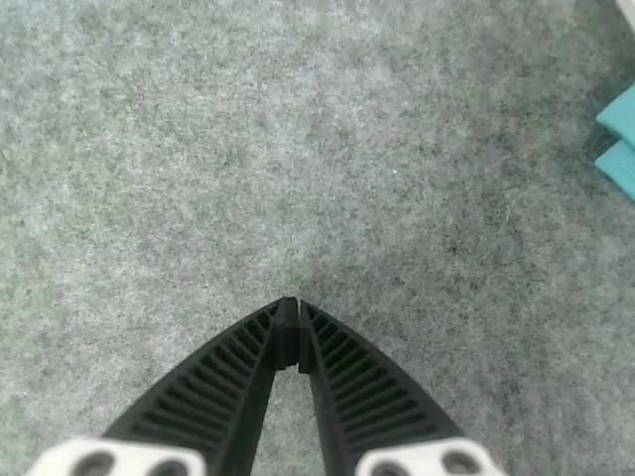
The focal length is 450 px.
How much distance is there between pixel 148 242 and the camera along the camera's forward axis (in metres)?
0.142

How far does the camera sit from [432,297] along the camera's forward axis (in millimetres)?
137

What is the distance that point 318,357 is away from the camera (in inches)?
4.02

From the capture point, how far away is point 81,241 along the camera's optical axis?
0.142 m

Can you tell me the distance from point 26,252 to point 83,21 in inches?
3.11

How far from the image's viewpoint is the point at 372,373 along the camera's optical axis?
0.097m

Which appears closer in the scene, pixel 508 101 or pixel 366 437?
pixel 366 437

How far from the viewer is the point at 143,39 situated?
0.149 metres

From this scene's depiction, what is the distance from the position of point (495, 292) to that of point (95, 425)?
5.04 inches

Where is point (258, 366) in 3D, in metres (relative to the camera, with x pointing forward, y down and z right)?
(0.100, 0.029, -0.015)

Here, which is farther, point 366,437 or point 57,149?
point 57,149

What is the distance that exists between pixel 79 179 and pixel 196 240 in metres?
0.043

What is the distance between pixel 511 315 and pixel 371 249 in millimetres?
47

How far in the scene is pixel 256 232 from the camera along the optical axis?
0.463ft

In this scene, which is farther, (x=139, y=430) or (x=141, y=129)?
(x=141, y=129)

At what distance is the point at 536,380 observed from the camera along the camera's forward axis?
13.4cm

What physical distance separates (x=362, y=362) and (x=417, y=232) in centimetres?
5.4

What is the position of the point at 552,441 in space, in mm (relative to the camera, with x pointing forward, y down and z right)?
(131, 60, 66)

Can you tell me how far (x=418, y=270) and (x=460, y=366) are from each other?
0.031 m

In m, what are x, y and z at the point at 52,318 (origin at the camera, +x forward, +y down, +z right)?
(0.140, 0.025, -0.086)

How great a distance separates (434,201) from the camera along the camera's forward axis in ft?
0.461
